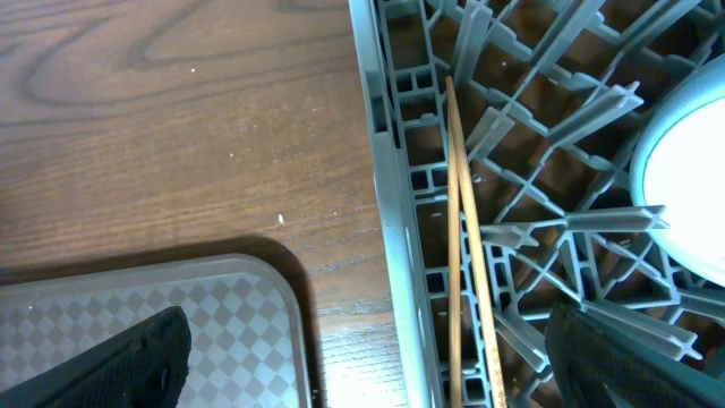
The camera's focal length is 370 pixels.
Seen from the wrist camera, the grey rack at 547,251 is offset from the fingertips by 5 inches to the right.
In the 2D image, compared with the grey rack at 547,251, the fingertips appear lower.
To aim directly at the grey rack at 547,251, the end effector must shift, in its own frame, down.
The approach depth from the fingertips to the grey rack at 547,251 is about 5 inches.
